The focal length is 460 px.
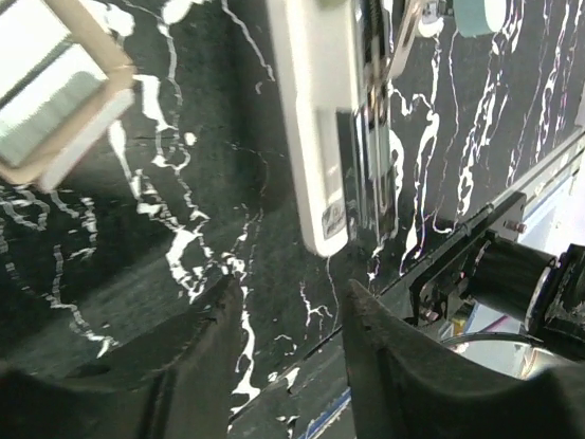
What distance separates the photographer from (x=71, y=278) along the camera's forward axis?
0.146 m

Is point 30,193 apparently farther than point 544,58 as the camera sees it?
No

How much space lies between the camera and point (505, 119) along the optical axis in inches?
14.58

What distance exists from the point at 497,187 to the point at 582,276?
0.111 meters

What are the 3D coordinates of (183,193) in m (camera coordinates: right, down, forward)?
(-0.040, -0.010, 0.167)

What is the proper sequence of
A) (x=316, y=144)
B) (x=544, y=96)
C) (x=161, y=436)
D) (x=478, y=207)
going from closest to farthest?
(x=161, y=436) → (x=316, y=144) → (x=478, y=207) → (x=544, y=96)

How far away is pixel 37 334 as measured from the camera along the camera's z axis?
5.65 inches

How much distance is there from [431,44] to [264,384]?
20.8 centimetres

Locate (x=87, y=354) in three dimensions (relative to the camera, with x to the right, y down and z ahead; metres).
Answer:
(-0.072, 0.048, 0.159)

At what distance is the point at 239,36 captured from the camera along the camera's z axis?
16.4 cm

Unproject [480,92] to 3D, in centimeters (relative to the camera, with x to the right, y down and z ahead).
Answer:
(13.3, -8.9, 32.2)

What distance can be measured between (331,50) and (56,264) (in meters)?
0.106

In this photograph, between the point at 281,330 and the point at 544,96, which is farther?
the point at 544,96

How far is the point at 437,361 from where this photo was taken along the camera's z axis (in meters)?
0.080

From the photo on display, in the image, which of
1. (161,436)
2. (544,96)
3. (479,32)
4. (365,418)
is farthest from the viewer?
(544,96)

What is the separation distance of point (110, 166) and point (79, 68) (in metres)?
0.032

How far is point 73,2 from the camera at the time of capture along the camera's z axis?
4.53 inches

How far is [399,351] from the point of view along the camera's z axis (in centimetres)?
8.5

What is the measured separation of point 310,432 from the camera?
29.9cm

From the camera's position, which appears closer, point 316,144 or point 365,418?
point 365,418

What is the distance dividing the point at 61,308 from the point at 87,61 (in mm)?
77

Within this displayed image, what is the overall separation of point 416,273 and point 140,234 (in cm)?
23.5

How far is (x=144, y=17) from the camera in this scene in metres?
0.138
